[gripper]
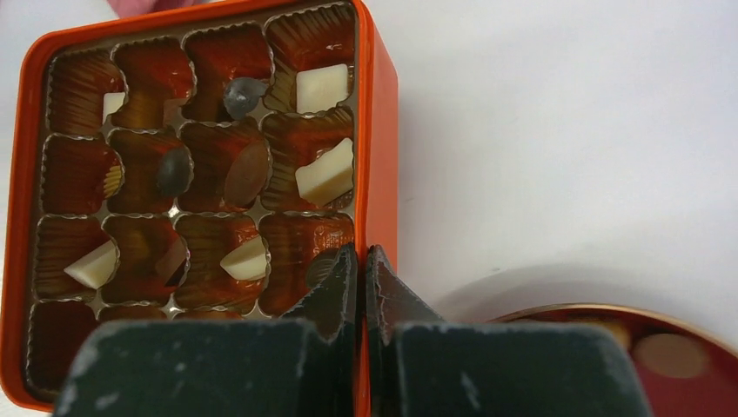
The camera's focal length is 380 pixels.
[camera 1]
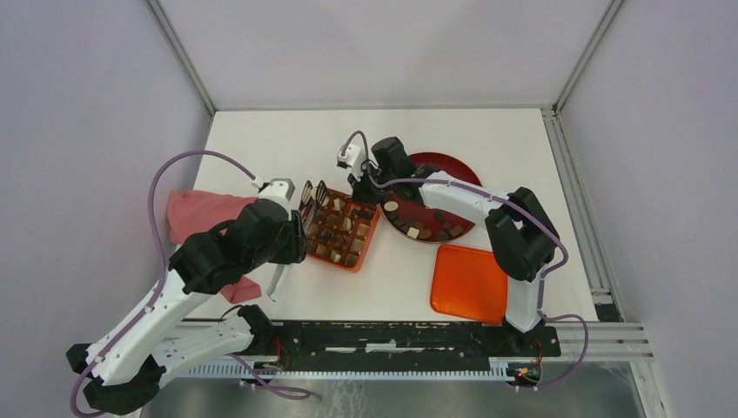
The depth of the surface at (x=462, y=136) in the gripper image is 251 millimeters.
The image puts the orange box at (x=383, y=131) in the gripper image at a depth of 163 millimeters.
